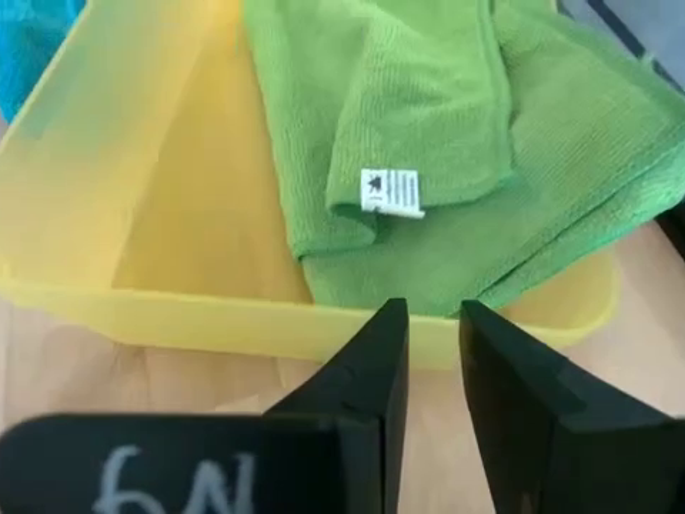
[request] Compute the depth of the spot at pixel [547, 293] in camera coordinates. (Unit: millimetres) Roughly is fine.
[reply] approximately 158 mm
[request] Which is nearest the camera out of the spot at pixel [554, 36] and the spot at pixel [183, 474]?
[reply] the spot at pixel [183, 474]
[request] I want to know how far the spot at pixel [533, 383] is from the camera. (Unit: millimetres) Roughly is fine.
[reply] approximately 66 mm
